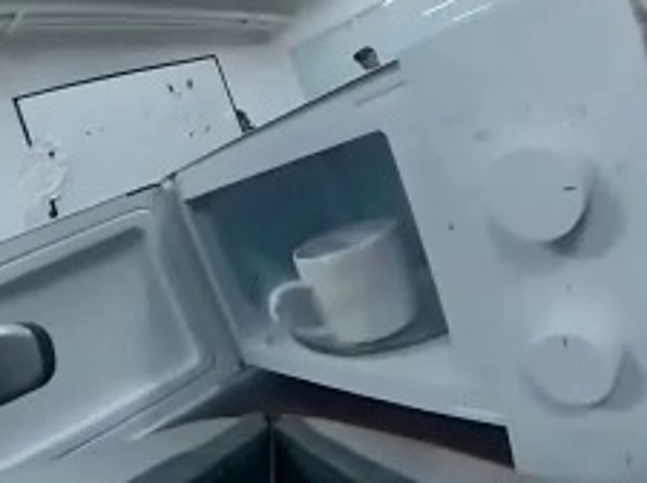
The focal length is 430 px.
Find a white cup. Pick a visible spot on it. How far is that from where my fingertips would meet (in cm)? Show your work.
Where the fingertips would meet: at (246, 410), depth ≈ 10.7 cm
White cup: at (358, 291), depth ≈ 35.5 cm
Forward = object depth − fingertip depth = 35.5 − 10.7 = 24.8 cm
Right of the fingertips ≈ 7.7 cm
Down from the fingertips ≈ 1.9 cm
Total distance = √(forward² + right² + down²) = √(24.8² + 7.7² + 1.9²) = 26.0 cm
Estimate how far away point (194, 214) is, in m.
0.479
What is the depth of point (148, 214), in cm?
45.6
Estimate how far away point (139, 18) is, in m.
4.062
